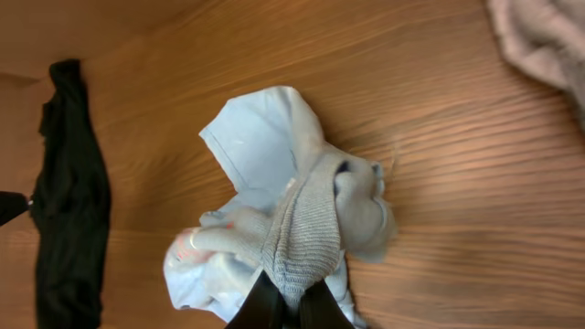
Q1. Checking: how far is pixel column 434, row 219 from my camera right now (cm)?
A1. 29.4 centimeters

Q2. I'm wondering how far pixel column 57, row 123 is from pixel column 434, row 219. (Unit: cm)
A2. 74.2 centimeters

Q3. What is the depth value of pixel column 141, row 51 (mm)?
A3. 561 millimeters

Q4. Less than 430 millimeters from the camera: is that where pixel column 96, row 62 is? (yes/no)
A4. no

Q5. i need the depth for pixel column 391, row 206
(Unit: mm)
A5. 315 millimeters

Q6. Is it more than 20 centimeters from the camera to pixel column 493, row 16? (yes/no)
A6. yes

